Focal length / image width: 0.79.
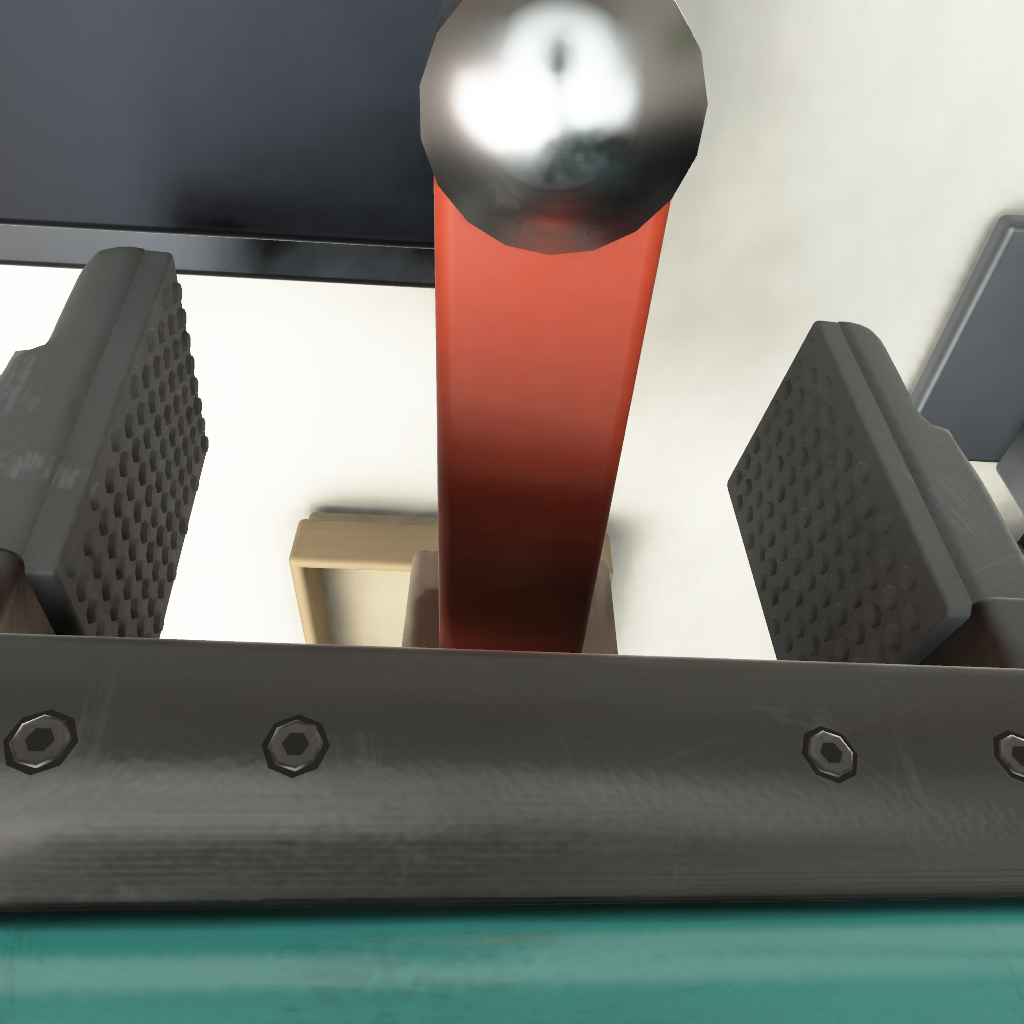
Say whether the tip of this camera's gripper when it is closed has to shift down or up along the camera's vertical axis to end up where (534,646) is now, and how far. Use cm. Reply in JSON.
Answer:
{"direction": "down", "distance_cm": 4.0}

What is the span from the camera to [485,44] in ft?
0.21

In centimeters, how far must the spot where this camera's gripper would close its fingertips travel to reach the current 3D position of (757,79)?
8.5

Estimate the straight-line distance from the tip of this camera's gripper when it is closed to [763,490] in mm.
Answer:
48

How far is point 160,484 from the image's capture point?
0.11 m

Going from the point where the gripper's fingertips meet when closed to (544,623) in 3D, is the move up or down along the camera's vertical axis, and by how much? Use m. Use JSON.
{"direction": "down", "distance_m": 0.036}

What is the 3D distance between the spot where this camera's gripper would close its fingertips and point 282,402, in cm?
10.1

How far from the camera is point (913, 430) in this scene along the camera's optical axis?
108 mm

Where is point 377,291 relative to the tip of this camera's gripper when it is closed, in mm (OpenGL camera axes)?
(-28, 31, -60)

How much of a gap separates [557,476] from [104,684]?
0.177 ft

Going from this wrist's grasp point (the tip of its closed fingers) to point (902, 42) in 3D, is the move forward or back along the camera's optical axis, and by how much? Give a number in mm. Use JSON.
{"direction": "forward", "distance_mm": 23}

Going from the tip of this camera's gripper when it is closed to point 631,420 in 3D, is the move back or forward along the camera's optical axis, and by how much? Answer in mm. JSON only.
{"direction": "forward", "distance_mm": 87}

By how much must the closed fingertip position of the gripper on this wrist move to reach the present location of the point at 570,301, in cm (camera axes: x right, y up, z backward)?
(0.9, 0.1, 4.8)

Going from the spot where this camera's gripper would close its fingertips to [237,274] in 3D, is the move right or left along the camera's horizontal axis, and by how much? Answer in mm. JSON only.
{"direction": "left", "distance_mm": 44}

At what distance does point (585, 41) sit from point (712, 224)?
126mm

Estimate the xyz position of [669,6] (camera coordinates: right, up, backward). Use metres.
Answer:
(0.012, 0.038, -0.062)

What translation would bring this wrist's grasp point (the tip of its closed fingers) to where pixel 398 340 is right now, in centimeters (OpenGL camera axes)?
(-2.5, 2.2, -7.0)

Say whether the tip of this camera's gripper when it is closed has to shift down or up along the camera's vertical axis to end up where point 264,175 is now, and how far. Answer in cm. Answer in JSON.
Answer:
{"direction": "up", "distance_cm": 2.6}

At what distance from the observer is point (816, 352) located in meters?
0.12

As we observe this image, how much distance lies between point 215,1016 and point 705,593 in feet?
0.76
